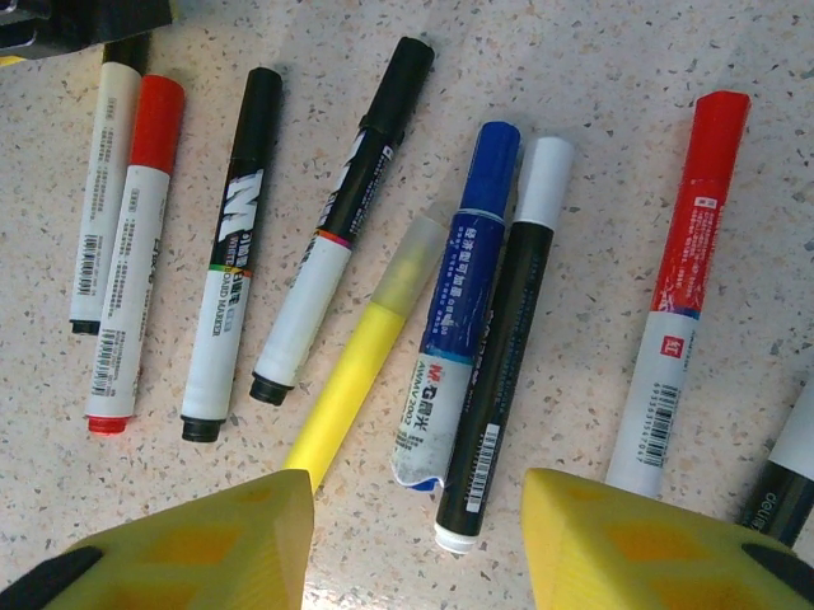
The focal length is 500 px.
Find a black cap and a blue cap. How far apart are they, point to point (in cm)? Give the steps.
Black cap: at (411, 62), depth: about 18.4 cm
Blue cap: at (487, 187), depth: about 17.1 cm
Gap in the image plane: about 5.6 cm
Depth gap = 18.4 - 17.1 = 1.3 cm
Distance = sqrt(gap in the image plane^2 + depth gap^2) = sqrt(5.6^2 + 1.3^2) = 5.7 cm
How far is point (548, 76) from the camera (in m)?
0.19
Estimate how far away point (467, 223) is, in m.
0.17
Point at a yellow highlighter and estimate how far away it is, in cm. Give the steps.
Location: (416, 257)
Opposite edges: (348, 342), (384, 361)
Size in the image = sqrt((384 - 348)^2 + (361 - 342)^2) = 41 px
True size: about 1.5 cm
Depth = focal length * true size / size in the image = 500 * 1.5 / 41 = 18.3 cm
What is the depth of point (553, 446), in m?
0.17
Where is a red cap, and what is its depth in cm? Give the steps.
Location: (159, 113)
Opposite edges: (150, 166), (165, 77)
Size in the image = sqrt((165 - 150)^2 + (166 - 77)^2) = 90 px
True size: about 3.8 cm
Depth = focal length * true size / size in the image = 500 * 3.8 / 90 = 21.1 cm
